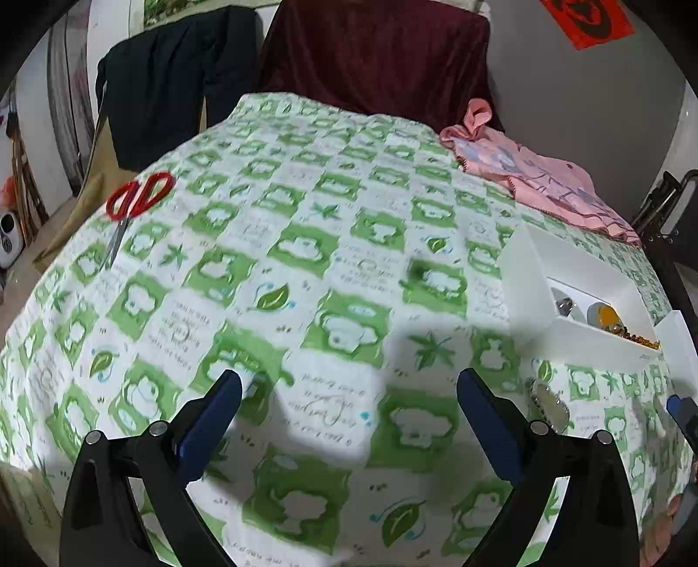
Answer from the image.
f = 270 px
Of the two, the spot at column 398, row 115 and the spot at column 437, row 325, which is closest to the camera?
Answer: Out of the spot at column 398, row 115 and the spot at column 437, row 325, closest to the camera is the spot at column 437, row 325.
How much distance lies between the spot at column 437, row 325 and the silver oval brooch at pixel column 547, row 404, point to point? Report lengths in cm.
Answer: The distance of the spot at column 437, row 325 from the silver oval brooch at pixel column 547, row 404 is about 9.5 cm.
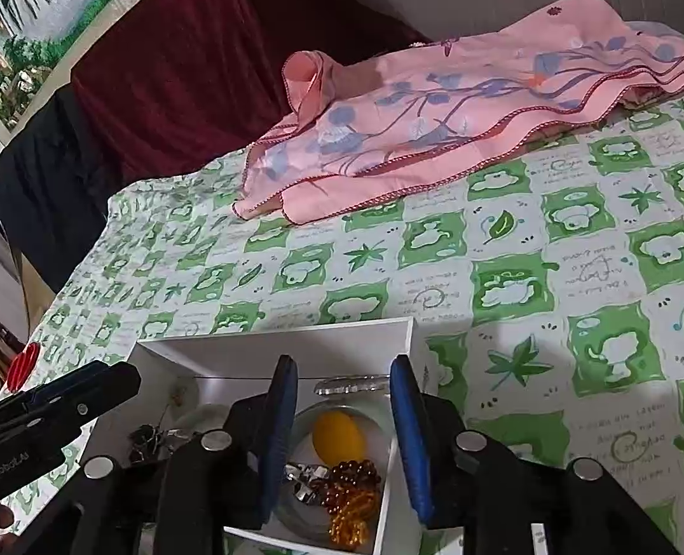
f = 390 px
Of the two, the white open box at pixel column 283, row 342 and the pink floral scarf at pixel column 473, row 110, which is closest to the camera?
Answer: Out of the white open box at pixel column 283, row 342 and the pink floral scarf at pixel column 473, row 110, closest to the camera is the white open box.
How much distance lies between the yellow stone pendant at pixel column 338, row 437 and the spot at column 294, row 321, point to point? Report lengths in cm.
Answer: The distance of the yellow stone pendant at pixel column 338, row 437 from the spot at column 294, row 321 is about 10.0 cm.
